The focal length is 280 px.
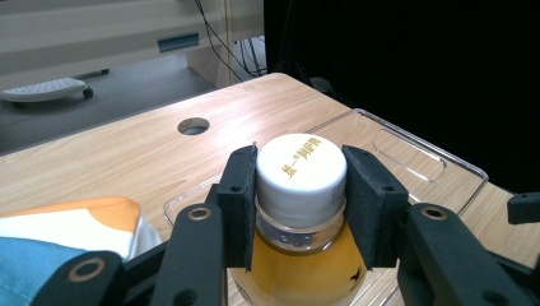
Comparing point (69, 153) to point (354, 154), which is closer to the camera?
point (354, 154)

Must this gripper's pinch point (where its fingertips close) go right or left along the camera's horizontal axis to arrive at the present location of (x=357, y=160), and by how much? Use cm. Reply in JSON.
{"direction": "right", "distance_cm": 1.8}

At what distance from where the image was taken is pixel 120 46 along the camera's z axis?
1248 mm

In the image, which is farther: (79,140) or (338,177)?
(79,140)

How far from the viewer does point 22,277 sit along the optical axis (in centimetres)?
13.5

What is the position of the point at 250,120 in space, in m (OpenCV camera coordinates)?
(-0.034, -0.054, 0.460)

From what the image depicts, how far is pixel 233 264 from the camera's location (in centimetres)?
7.7

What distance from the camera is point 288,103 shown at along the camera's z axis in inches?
19.91

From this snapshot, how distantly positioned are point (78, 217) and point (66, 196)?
170 millimetres

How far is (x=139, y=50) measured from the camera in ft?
4.289

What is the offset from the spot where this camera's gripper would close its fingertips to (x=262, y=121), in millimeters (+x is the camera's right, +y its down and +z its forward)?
(-22, -59, 345)

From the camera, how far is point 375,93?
1378 millimetres

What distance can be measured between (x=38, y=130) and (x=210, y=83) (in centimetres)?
97.7

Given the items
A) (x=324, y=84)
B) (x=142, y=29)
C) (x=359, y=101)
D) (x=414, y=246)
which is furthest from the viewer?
(x=324, y=84)

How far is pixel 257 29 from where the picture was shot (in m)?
1.647

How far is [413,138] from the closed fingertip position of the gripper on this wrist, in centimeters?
24.6

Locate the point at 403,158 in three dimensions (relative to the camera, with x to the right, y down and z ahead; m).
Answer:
(0.183, 0.008, 0.380)

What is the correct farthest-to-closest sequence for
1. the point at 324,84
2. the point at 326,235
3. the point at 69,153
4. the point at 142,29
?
the point at 324,84 > the point at 142,29 > the point at 69,153 > the point at 326,235

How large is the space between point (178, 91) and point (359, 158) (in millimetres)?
1844

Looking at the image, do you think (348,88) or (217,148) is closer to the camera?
(217,148)

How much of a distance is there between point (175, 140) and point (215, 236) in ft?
1.234

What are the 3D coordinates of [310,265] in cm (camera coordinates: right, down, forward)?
(1.2, 3.4, 8.3)

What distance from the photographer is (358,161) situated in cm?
8.8

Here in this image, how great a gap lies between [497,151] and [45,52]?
181.7 centimetres

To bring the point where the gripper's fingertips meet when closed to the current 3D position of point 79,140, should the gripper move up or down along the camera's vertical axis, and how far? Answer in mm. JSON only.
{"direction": "up", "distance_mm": 26}

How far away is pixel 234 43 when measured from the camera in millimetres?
1670

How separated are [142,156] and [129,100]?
4.894ft
